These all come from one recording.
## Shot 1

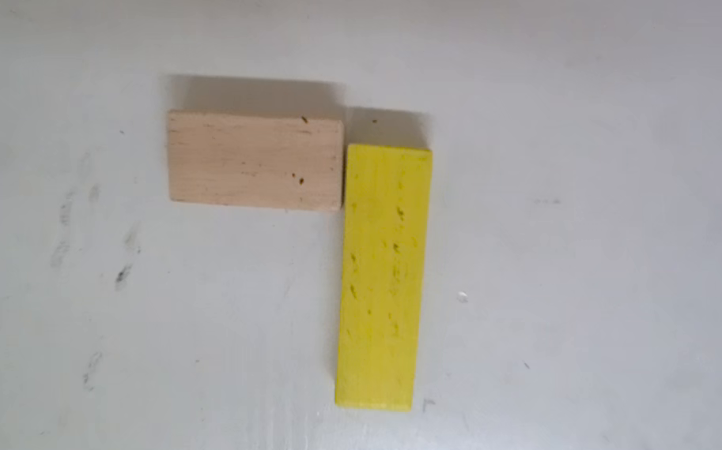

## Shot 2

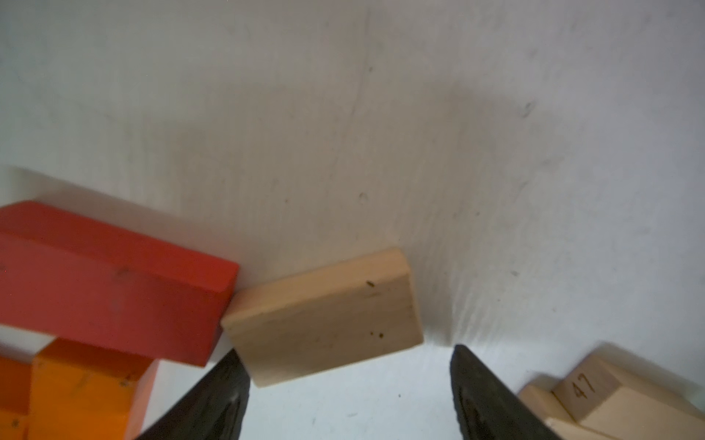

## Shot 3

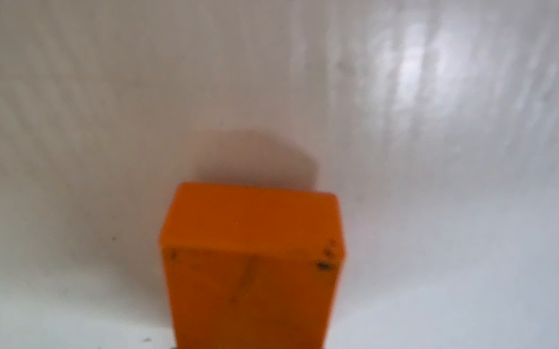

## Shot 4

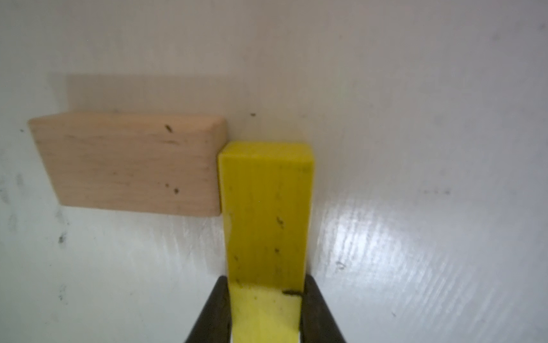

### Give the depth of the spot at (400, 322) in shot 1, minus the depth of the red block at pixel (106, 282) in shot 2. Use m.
0.121m.

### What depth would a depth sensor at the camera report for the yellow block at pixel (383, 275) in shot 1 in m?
0.184m.

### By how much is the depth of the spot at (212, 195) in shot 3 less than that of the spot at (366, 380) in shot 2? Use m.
0.041m.

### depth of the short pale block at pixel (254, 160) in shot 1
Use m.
0.181m.

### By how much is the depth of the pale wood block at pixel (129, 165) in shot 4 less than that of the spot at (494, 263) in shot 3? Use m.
0.023m.

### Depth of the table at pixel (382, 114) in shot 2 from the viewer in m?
0.067m.

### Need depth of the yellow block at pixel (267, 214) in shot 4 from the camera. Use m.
0.066m.

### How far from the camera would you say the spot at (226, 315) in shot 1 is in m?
0.200m.

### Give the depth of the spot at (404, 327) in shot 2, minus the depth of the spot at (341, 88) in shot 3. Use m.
0.022m.

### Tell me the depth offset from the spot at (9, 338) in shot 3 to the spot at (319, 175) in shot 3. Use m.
-0.035m.

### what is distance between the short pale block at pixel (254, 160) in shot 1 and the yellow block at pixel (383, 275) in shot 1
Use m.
0.057m.

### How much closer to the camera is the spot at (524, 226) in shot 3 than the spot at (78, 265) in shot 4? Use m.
0.022m.

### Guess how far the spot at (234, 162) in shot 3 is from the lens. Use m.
0.064m.

